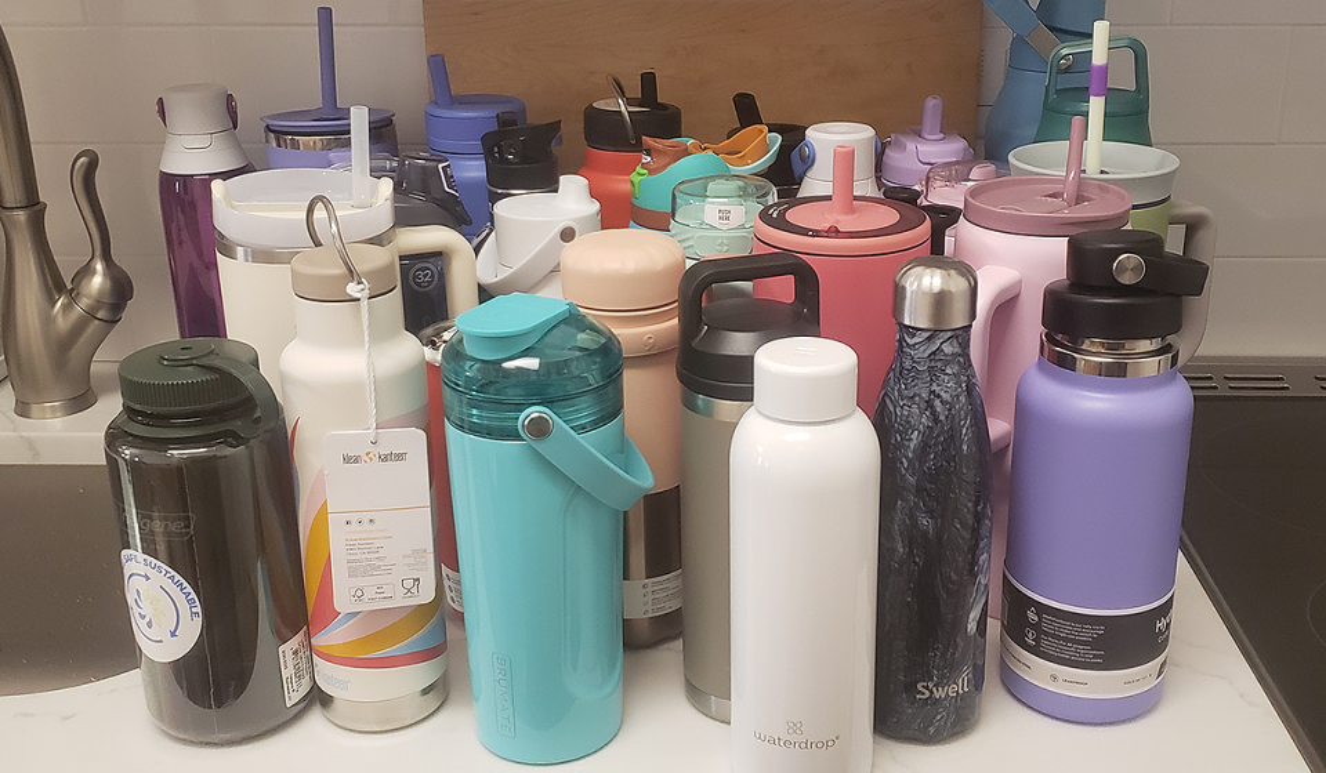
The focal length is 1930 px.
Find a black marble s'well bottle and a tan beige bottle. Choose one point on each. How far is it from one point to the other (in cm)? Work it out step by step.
Black marble s'well bottle: at (933, 510), depth ≈ 100.5 cm
Tan beige bottle: at (652, 403), depth ≈ 108.8 cm
Gap in the image plane ≈ 15.6 cm
Depth gap = 108.8 − 100.5 = 8.3 cm
Total distance = √(gap in the image plane² + depth gap²) = √(15.6² + 8.3²) = 17.7 cm
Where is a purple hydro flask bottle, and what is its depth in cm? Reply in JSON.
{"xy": [1100, 483], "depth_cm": 100.9}
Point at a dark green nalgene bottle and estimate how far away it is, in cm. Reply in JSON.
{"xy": [209, 540], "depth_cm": 100.6}
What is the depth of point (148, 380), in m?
0.99
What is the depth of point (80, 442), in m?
1.44
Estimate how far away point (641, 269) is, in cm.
106.3
